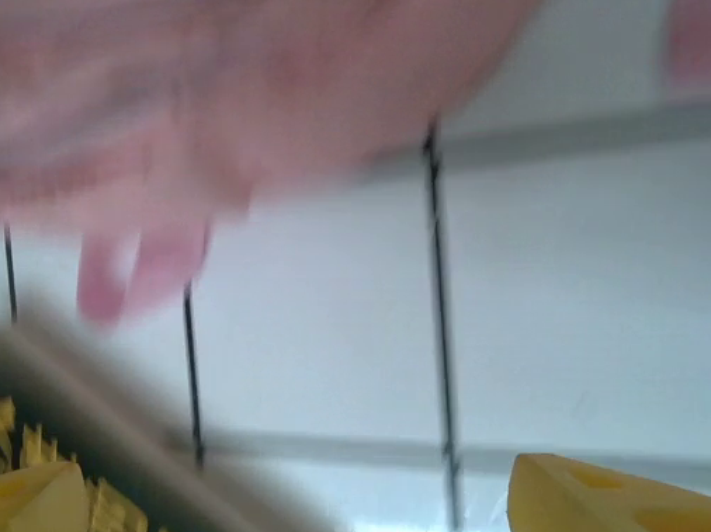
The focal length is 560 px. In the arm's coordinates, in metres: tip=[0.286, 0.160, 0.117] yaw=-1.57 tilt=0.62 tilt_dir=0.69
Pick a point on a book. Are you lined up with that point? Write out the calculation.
Book: pixel (101, 531)
Going straight down, the gripper lands at: (419, 384)
Offset right in the image ≈ -0.125 m
Offset up in the image ≈ -0.065 m
Image right, in the arm's axes = (cos(yaw), sin(yaw)) = (cos(-1.57), sin(-1.57)) = (0.001, -1.000)
Image up, in the arm's axes = (-sin(yaw), cos(yaw)) = (1.000, 0.001)
Move = offset right × image right + offset up × image up = -0.125 × (0.001, -1.000) + (-0.065) × (1.000, 0.001) = (-0.065, 0.125) m
New position = tip + move = (0.286, 0.160) + (-0.065, 0.125) = (0.221, 0.285) m
Distance to move = √((-0.065)² + 0.125²) = 0.141 m
Lined up (within 0.02 m)? 0.141 ≥ 0.02, so no
